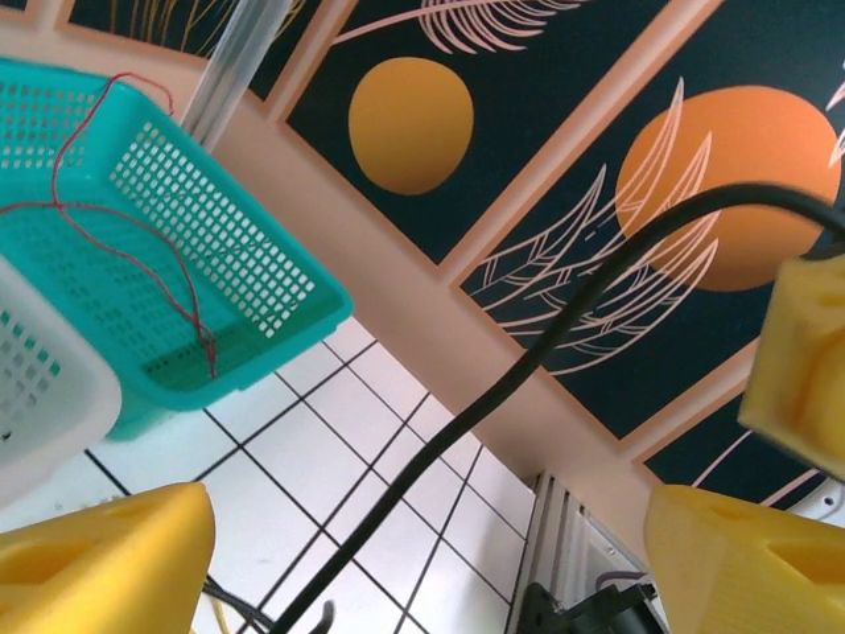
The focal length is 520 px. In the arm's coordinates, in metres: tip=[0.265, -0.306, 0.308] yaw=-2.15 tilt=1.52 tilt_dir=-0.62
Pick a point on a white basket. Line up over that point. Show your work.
White basket: at (60, 390)
Where the gripper would land: below the picture
Gap right in the picture ≈ -0.096 m
Gap up in the picture ≈ 0.169 m
Picture right, in the arm's axes = (cos(yaw), sin(yaw)) = (cos(-2.15), sin(-2.15)) = (-0.547, -0.837)
Picture up, in the arm's axes = (-sin(yaw), cos(yaw)) = (0.837, -0.547)
Move = gap right * picture right + gap up * picture up = -0.096 * (-0.547, -0.837) + 0.169 * (0.837, -0.547) = (0.194, -0.012) m
Goal = tip + move = (0.265, -0.306) + (0.194, -0.012) = (0.459, -0.318) m
Length of the move = sqrt(0.194^2 + (-0.012)^2) = 0.194 m
Already lined up (within 0.02 m)? 0.194 >= 0.02, so no
